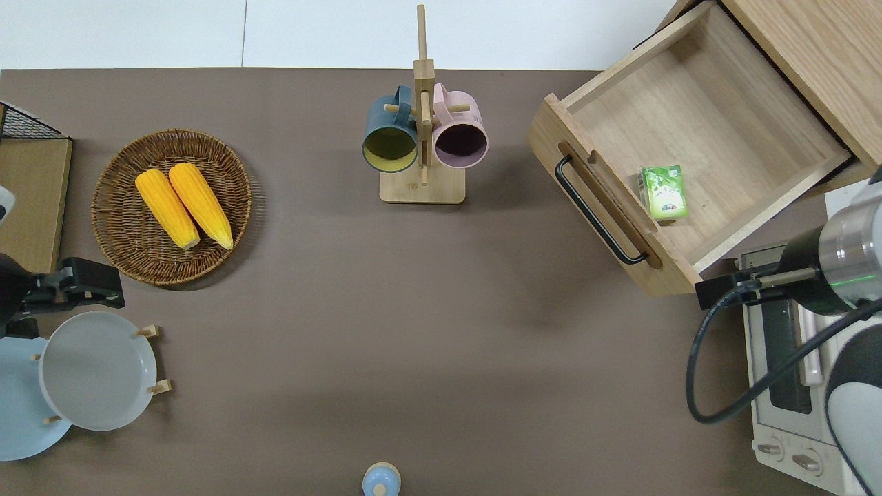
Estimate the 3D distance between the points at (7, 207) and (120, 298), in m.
0.166
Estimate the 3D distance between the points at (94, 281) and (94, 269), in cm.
1.4
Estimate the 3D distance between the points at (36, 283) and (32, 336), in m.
0.128
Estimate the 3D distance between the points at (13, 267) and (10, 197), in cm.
7.3
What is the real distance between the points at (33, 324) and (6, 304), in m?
0.150
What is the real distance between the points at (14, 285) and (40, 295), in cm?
2.9
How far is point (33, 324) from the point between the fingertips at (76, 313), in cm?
4.3
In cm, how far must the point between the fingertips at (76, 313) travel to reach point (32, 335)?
4.3
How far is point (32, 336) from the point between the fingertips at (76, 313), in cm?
4.4
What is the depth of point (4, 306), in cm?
38.3
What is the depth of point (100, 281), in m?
0.447
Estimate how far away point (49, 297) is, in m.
0.430
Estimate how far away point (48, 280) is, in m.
0.422
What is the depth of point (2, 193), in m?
0.351
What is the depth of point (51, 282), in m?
0.421
